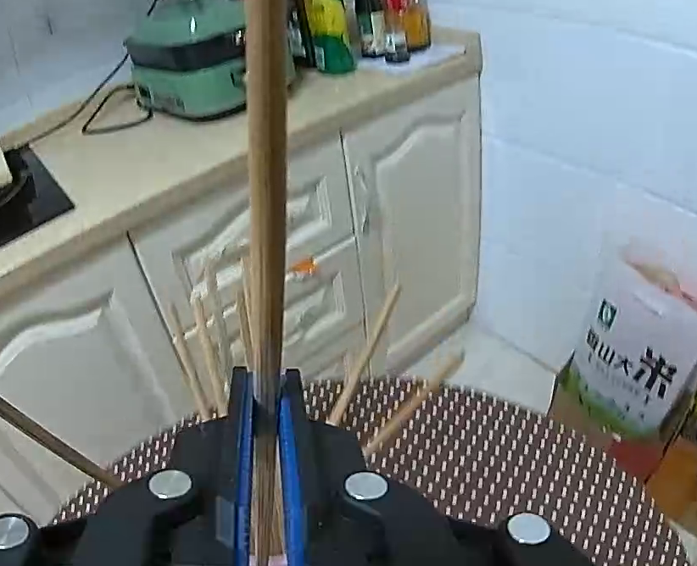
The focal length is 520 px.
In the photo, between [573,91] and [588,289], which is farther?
[588,289]

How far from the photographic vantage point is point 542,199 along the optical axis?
1.072 m

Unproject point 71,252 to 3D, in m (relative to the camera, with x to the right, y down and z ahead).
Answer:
(-0.360, -0.037, 0.616)

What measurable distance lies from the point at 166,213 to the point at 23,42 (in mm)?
615

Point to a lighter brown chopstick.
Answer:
(265, 126)

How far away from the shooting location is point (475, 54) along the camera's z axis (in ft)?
3.262

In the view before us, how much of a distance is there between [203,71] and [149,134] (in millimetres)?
159

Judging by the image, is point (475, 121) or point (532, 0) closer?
point (532, 0)

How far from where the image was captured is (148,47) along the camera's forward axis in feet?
2.719

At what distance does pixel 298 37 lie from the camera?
3.201ft

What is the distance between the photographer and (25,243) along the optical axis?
0.609 m

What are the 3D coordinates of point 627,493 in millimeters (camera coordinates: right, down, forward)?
(232, 170, 356)

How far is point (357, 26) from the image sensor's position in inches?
39.35

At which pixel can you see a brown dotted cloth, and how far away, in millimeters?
(518, 465), 397 millimeters

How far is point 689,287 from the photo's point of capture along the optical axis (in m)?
0.860

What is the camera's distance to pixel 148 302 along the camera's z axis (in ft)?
2.455

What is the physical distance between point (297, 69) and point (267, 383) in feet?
3.317

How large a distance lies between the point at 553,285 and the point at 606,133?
39.9 cm

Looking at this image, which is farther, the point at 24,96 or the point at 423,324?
the point at 423,324
